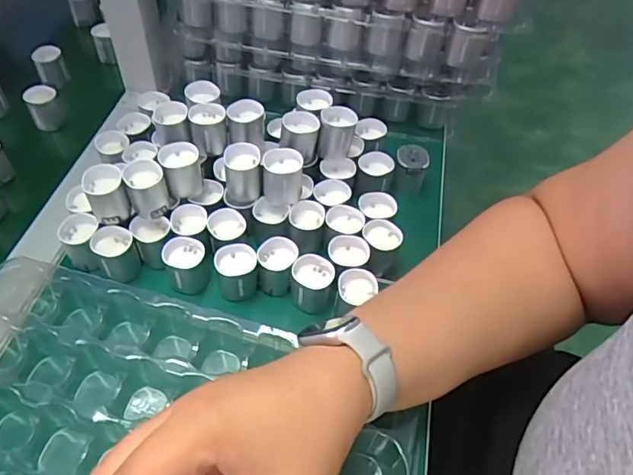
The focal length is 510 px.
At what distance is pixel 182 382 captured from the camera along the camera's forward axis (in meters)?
0.307

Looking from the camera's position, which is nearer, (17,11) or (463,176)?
(17,11)

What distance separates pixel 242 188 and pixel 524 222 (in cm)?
20.3

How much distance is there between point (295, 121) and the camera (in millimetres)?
422

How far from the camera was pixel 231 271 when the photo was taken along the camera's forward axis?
0.379 m

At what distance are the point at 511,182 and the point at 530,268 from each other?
141.2 centimetres

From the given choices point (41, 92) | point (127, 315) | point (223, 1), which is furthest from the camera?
point (41, 92)

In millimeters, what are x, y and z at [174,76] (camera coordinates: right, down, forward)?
(-151, -170, 529)

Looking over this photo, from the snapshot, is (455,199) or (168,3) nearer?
(168,3)

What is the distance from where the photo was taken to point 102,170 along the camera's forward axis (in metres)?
0.366

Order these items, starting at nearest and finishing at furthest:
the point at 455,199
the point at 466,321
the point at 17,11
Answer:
the point at 466,321 < the point at 17,11 < the point at 455,199

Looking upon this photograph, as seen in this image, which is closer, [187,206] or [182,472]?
[182,472]

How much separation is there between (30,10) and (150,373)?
123.5 cm

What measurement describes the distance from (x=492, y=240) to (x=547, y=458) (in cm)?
14.4

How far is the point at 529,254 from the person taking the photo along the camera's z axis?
328mm

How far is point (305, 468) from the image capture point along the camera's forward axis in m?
0.221

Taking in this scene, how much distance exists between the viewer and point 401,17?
0.441 meters

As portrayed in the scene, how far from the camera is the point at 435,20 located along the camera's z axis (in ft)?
1.457

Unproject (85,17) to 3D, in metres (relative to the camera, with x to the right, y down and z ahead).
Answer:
(-0.296, -0.282, 0.633)

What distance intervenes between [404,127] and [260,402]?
0.370 metres

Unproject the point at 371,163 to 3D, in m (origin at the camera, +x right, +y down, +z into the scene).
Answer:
(0.048, -0.066, 0.450)

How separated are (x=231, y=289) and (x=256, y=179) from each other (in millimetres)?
85

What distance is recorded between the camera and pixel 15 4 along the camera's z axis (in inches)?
45.85
